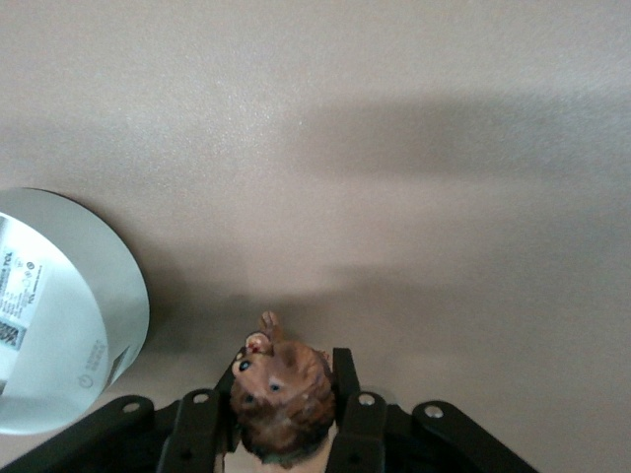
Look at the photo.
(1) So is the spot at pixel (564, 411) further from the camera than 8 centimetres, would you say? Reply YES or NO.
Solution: YES
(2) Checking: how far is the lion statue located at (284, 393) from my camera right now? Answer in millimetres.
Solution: approx. 114 millimetres
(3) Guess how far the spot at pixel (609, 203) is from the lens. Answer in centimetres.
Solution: approx. 16.6 centimetres
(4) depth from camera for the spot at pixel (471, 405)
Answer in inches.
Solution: approx. 7.7 inches
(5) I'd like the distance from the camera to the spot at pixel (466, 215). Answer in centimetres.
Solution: approx. 17.2 centimetres
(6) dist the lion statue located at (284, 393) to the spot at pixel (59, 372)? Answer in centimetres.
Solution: approx. 11.9 centimetres
